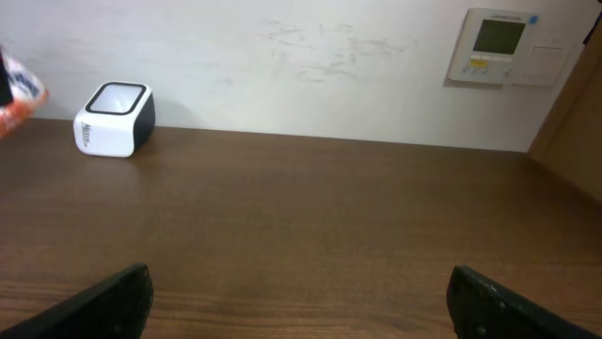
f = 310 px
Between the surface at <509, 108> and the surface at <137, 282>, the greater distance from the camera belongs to the surface at <509, 108>.
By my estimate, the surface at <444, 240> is 38.8 cm from the camera.
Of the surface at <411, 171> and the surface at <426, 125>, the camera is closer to the surface at <411, 171>.
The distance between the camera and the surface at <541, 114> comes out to 66.8 cm.
